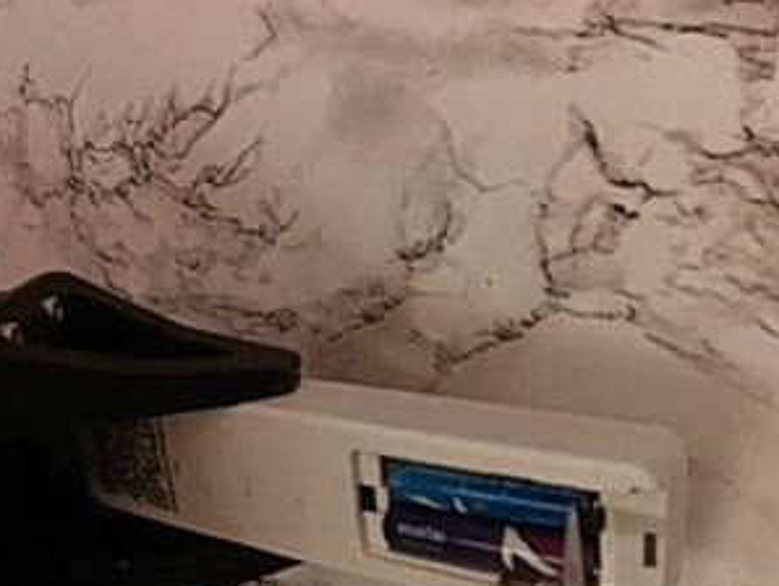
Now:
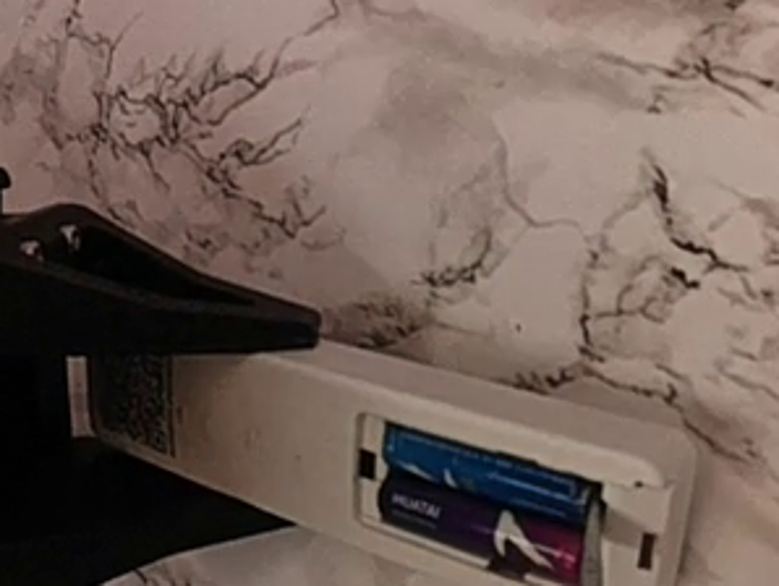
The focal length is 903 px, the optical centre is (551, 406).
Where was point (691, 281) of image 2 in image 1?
[631, 212]
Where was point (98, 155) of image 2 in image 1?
[78, 206]
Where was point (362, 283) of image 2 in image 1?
[344, 272]
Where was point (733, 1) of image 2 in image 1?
out of view
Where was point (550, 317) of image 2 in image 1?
[515, 268]
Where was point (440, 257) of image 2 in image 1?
[409, 235]
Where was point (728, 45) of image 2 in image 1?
[627, 0]
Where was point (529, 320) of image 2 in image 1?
[497, 274]
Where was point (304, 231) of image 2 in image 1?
[283, 236]
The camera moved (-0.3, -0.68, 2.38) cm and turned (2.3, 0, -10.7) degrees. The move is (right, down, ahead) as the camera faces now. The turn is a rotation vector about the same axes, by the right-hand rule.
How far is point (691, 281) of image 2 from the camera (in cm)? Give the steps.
Same point in image 1: (631, 212)
Lens distortion: small
Corrected for the turn = (631, 212) rotated by (-2.3, 0, 10.7) degrees = (661, 267)
Parallax in x = 661 − 691 = -30 px
Pixels from centre = 661 − 551 = 110 px
Depth = (focal length × move right − pixels from centre × move ahead) ÷ parallax = (903 × (-0.3) − 110 × 2.38) ÷ (-30) = (-270.9 − 261.8) ÷ (-30) = -532.7 ÷ (-30) = 17.8 cm
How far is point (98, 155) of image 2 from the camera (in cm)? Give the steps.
Same point in image 1: (78, 206)
Lens distortion: too large to triangulate
Depth ≈ 27.5 cm
